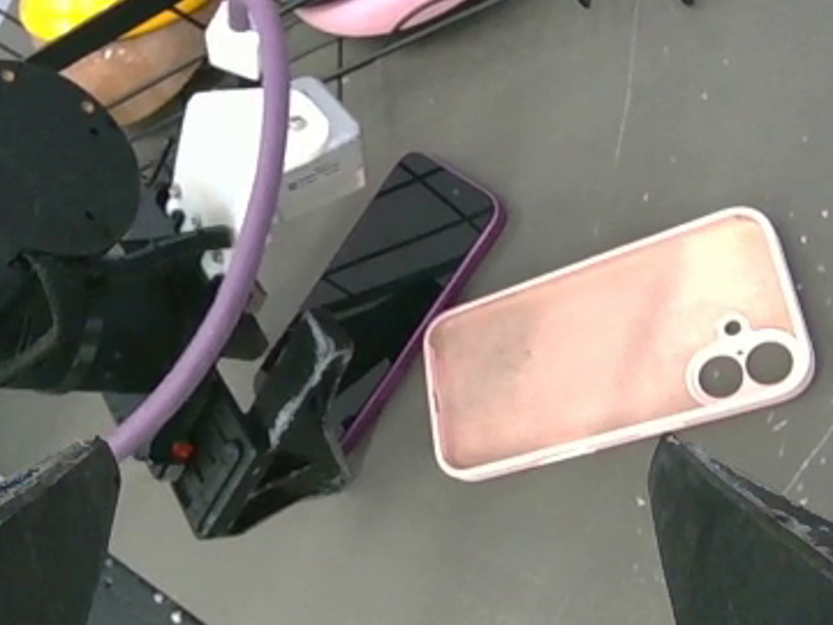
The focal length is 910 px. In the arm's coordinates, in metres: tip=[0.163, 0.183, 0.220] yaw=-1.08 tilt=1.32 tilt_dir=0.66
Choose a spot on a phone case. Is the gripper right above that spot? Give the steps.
Phone case: pixel (614, 341)
Where the gripper would land: (719, 594)
Offset right in the image ≈ -0.028 m
Offset up in the image ≈ 0.099 m
Image right, in the arm's axes = (cos(yaw), sin(yaw)) = (cos(-1.08), sin(-1.08)) = (0.471, -0.882)
Image up, in the arm's axes = (-sin(yaw), cos(yaw)) = (0.882, 0.471)
Move = offset right × image right + offset up × image up = -0.028 × (0.471, -0.882) + 0.099 × (0.882, 0.471) = (0.074, 0.071) m
Goal = tip + move = (0.163, 0.183) + (0.074, 0.071) = (0.237, 0.254) m
Distance to move = √(0.074² + 0.071²) = 0.103 m
Lined up (within 0.02 m)? 0.103 ≥ 0.02, so no
